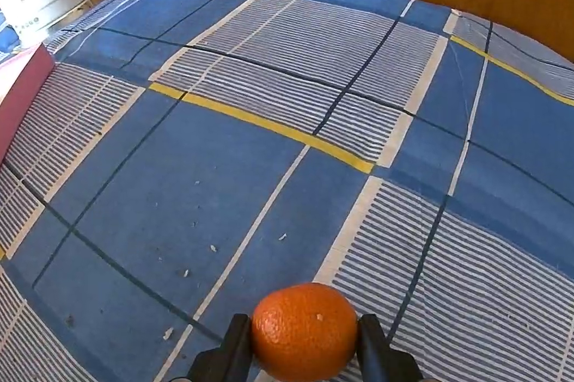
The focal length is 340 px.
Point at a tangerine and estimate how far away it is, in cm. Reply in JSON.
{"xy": [304, 333], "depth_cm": 10.3}
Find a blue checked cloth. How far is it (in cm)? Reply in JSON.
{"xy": [366, 114], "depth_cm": 18.1}
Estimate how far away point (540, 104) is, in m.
0.187
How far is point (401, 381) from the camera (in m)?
0.080
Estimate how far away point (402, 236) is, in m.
0.149
